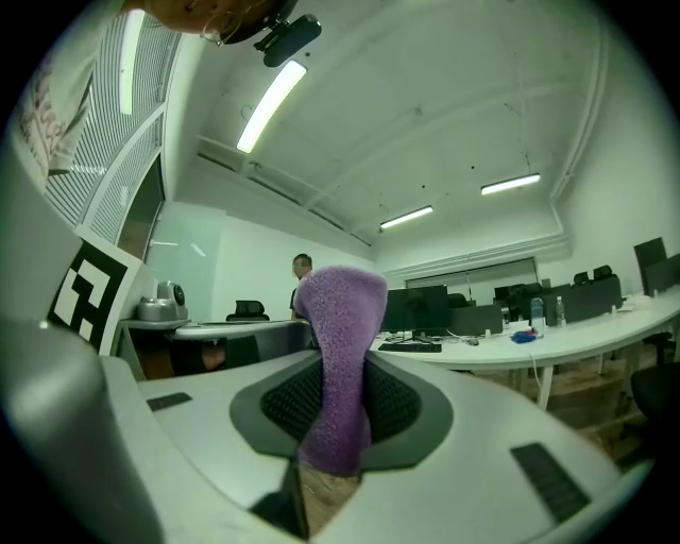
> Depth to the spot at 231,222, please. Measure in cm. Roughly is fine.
Depth: 240 cm.
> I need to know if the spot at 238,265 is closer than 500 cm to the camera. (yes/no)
yes
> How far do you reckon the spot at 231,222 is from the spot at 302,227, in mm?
That's roughly 1525 mm.
